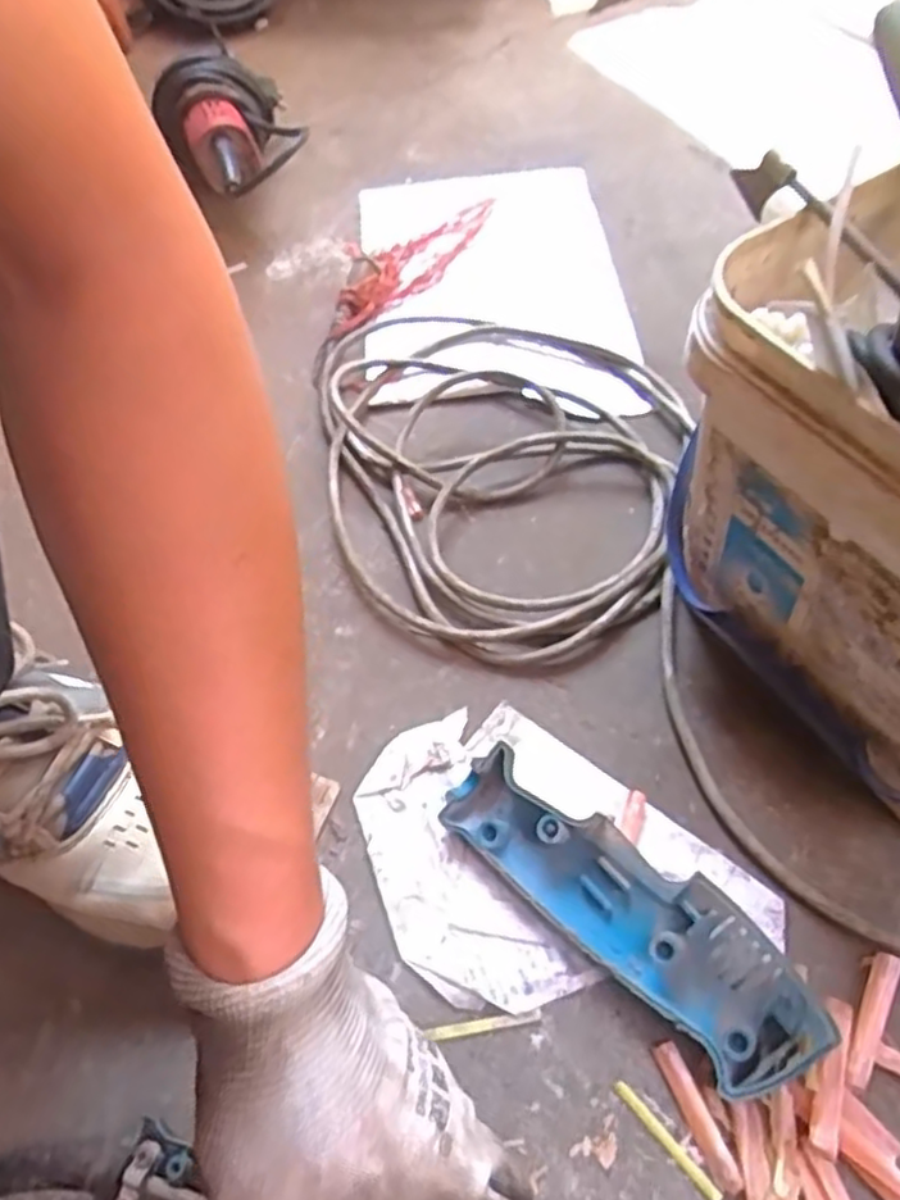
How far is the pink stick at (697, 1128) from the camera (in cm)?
33.1
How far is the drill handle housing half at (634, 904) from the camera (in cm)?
36.8
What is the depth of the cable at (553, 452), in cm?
53.2
